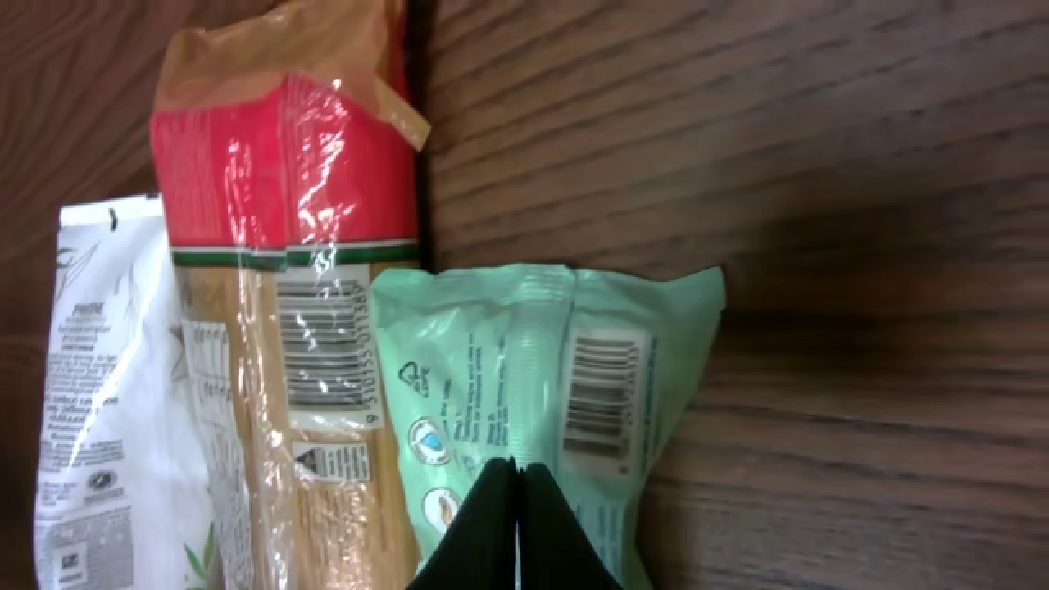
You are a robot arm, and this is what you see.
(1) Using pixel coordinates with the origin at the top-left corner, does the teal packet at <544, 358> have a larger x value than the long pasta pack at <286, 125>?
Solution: yes
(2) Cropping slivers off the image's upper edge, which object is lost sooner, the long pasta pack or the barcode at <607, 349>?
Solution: the long pasta pack
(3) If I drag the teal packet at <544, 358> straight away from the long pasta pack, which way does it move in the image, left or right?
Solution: right
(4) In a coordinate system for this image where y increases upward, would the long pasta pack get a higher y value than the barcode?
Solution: yes
